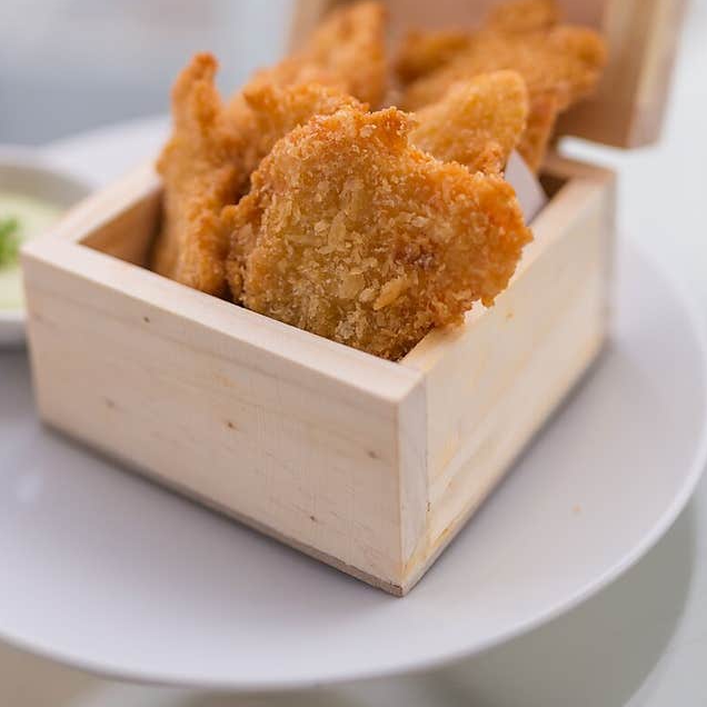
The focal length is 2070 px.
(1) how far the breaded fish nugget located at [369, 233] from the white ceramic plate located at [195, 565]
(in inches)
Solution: 3.7 inches
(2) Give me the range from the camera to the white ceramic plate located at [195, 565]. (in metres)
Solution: 0.523 metres
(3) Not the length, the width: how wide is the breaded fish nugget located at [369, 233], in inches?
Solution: 2.9 inches
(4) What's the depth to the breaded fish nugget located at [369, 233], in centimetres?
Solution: 51.9 centimetres
